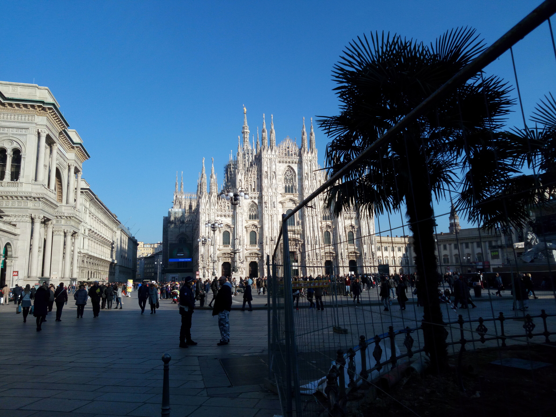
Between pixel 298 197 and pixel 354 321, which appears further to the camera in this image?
pixel 298 197

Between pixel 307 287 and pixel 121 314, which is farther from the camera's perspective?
pixel 121 314

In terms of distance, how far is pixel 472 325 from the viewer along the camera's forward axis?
140cm

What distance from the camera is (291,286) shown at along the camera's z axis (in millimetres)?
3002

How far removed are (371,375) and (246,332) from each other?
25.7 ft

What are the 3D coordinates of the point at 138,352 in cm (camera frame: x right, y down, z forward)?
(-259, 267, 701)

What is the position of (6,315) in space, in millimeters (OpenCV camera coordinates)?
(-10910, 4300, 15156)

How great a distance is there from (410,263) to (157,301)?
15.9 meters

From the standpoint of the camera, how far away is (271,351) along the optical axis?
4.99 metres

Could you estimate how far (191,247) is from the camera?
5878 centimetres

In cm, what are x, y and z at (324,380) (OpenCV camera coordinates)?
(33, 124, 273)

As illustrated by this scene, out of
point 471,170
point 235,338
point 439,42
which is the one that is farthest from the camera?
point 235,338

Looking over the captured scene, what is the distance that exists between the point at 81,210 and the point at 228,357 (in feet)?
142

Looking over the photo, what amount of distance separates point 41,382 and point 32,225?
25239 mm

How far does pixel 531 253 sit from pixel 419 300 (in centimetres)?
59

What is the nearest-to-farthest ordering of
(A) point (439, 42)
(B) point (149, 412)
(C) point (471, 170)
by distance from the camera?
1. (C) point (471, 170)
2. (B) point (149, 412)
3. (A) point (439, 42)

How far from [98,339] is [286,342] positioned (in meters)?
7.14

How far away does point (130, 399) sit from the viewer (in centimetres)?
426

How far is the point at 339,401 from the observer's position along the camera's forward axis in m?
2.23

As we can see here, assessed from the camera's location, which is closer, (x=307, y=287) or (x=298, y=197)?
(x=307, y=287)

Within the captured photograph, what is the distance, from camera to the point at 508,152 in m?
1.37

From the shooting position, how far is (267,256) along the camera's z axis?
4.99m

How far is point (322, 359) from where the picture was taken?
2641 millimetres
